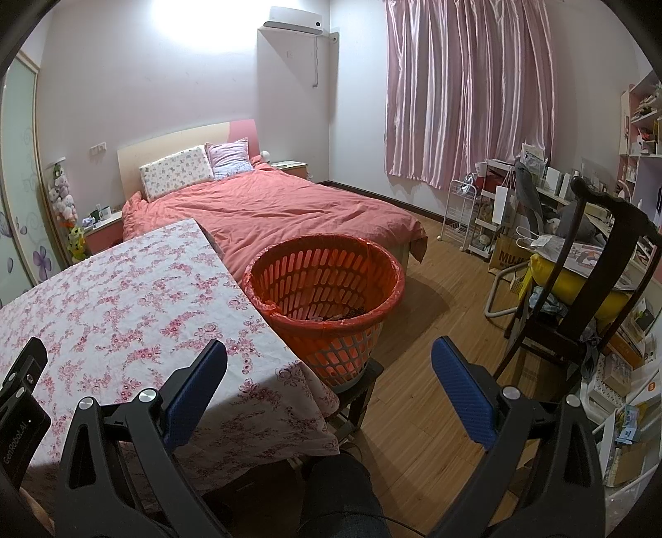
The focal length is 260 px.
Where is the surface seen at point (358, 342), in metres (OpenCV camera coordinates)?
(0.044, 0.113, 0.386)

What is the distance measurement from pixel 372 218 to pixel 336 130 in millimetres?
2364

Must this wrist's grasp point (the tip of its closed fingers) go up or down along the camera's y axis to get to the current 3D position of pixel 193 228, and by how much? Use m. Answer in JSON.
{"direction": "up", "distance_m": 0.142}

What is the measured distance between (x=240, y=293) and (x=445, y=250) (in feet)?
6.513

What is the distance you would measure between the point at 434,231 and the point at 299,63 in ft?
8.383

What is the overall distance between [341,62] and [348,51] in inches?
7.47

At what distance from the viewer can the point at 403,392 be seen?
0.975 m

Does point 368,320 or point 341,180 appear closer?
point 368,320

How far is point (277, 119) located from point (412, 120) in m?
1.518

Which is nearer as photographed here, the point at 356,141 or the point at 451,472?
the point at 451,472

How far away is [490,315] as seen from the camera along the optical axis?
1285 millimetres

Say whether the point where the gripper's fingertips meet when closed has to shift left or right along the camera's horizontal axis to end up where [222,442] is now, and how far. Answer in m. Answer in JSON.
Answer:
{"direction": "left", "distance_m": 0.132}

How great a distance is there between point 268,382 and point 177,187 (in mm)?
2226

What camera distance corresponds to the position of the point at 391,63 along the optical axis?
2006mm

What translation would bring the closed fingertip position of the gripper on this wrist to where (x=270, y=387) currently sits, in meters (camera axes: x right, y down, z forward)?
(-0.066, 0.091, 0.122)

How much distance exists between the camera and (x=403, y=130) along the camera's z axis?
7.598 feet

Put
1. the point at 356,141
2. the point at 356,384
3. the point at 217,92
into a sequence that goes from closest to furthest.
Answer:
the point at 356,384 → the point at 217,92 → the point at 356,141

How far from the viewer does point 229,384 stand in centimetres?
23.7

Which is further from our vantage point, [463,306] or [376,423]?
[463,306]

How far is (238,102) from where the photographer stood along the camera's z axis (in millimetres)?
2169

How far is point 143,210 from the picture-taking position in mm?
1502

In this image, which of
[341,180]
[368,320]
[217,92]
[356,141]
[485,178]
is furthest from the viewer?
[341,180]

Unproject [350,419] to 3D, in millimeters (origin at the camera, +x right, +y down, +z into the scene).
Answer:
(70, 534, 798)

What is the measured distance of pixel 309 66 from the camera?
2456mm

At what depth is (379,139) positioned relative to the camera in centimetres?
265.9

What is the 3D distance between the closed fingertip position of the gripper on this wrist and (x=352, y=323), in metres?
0.207

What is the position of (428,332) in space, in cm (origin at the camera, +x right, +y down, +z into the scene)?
(51.6, 33.5, 125.7)
